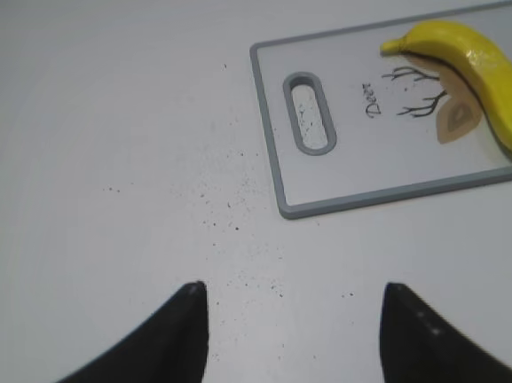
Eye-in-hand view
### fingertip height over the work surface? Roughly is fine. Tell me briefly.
The tool tip's height over the work surface is 0.22 metres.

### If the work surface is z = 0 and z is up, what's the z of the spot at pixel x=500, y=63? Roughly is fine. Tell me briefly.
Measured up from the work surface, the spot at pixel x=500, y=63 is at 0.04 metres.

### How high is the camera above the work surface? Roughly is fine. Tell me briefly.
The camera is 0.34 metres above the work surface.

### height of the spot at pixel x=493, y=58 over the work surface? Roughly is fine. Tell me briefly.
Relative to the work surface, the height of the spot at pixel x=493, y=58 is 0.04 metres.

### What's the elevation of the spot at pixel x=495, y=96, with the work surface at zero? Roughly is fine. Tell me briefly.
Measured up from the work surface, the spot at pixel x=495, y=96 is at 0.03 metres.

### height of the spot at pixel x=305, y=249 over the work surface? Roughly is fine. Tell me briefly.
Measured up from the work surface, the spot at pixel x=305, y=249 is at 0.00 metres.

